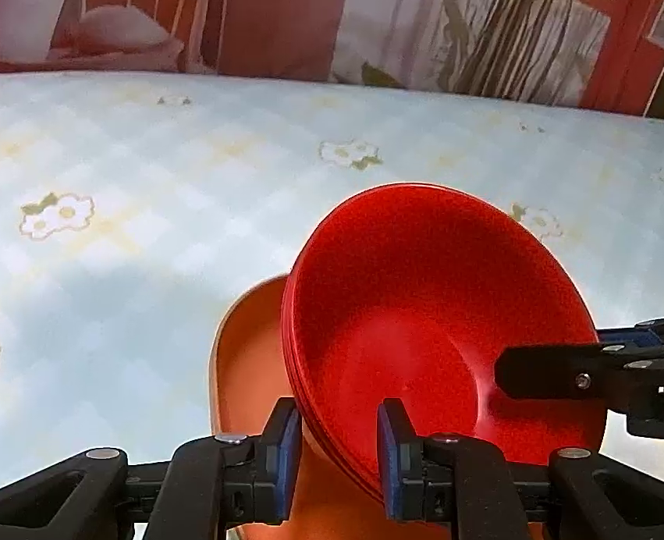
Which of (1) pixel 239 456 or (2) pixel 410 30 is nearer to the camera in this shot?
(1) pixel 239 456

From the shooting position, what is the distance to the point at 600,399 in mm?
160

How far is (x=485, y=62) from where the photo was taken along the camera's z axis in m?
0.548

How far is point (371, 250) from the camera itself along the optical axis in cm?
19.4

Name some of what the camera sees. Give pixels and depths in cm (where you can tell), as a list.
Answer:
- red plates (426, 324): 20.9 cm
- orange bowl (254, 371)
- table (36, 293): 26.2 cm

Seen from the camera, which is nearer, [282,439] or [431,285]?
[282,439]

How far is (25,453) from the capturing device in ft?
0.673

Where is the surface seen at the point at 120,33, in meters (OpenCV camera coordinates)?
(-0.194, -0.217, 0.475)

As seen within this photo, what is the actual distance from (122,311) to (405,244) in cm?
14.5

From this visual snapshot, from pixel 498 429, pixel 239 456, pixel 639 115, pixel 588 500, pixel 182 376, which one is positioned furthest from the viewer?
pixel 639 115

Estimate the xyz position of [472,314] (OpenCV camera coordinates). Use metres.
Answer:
(0.052, 0.017, 0.212)

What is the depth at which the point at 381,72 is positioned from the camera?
1.805ft

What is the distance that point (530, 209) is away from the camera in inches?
15.37

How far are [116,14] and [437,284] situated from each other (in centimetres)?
41.6

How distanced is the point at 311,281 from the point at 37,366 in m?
0.147

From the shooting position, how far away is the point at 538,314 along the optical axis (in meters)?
0.206

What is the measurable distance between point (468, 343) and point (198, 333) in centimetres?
12.6

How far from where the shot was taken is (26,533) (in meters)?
0.063
